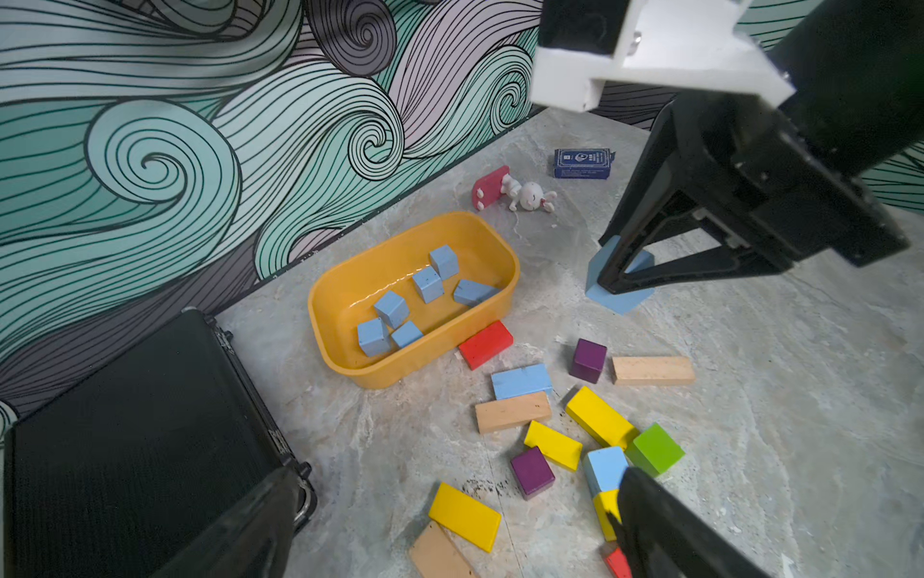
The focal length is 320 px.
Query: Is the separation between the blue cube near (605, 467) and the tool tip below 5 inches?
1) No 2) Yes
Result: 1) No
Query: In this image, how far are the gripper's fingertips from the long blue brick near (520, 380)?
1) 2.2 inches 2) 10.5 inches 3) 6.2 inches 4) 3.7 inches
Result: 2) 10.5 inches
